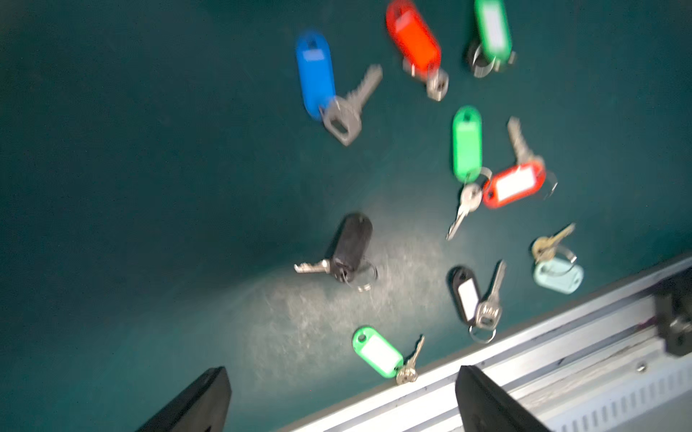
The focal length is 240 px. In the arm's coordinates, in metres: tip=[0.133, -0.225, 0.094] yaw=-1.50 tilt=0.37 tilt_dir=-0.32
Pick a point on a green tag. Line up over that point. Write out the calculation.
Green tag: pixel (373, 348)
Spot straight below the gripper: (325, 283)
Gap right in the picture ≈ 0.037 m
Gap up in the picture ≈ -0.052 m
Picture right, in the arm's axes = (cos(yaw), sin(yaw)) = (cos(-1.50), sin(-1.50)) = (0.071, -0.997)
Picture up, in the arm's axes = (-sin(yaw), cos(yaw)) = (0.997, 0.071)
Move = gap right · picture right + gap up · picture up = 0.037 · (0.071, -0.997) + (-0.052) · (0.997, 0.071) = (-0.049, -0.041) m
New position = tip + move = (0.133, -0.225) + (-0.049, -0.041) = (0.084, -0.266) m
Length of the move = √((-0.049)² + (-0.041)²) = 0.064 m
Lined up to begin with (within 0.02 m)? 0.064 ≥ 0.02, so no
